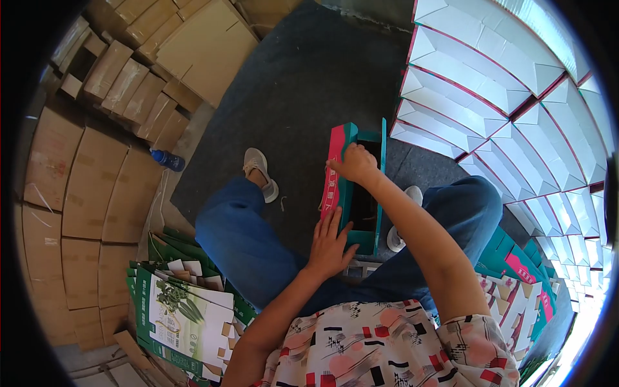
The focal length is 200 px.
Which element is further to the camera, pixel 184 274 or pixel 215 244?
pixel 184 274

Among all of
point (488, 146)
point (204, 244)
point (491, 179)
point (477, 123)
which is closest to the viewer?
point (204, 244)

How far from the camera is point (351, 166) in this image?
378 millimetres

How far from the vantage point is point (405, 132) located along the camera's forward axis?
69.3 centimetres

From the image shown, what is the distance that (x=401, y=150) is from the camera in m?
0.741

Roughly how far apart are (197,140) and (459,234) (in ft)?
3.752

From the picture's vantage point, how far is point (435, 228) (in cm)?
25.3

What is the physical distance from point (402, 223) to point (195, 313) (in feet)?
2.431

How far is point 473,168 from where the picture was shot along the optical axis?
2.114ft

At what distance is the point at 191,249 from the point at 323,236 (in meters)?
0.632

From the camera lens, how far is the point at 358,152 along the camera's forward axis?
39.4 centimetres

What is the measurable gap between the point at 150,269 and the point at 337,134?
82.3 centimetres

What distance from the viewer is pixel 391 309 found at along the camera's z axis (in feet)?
0.903

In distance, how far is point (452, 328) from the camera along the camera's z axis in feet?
0.516

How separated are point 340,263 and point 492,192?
13.17 inches

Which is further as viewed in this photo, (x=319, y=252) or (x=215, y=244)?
(x=319, y=252)

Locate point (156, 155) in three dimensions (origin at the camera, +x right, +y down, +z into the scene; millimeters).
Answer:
(-746, -215, 674)

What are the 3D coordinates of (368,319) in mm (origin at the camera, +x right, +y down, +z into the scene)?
(85, 193, 278)

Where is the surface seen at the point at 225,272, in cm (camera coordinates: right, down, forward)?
(-18.6, 14.4, 35.5)

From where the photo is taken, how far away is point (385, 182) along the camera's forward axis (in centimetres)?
32.7

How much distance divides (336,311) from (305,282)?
0.102 metres

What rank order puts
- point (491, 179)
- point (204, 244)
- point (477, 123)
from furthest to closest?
point (491, 179) → point (477, 123) → point (204, 244)

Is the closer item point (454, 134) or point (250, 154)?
point (454, 134)
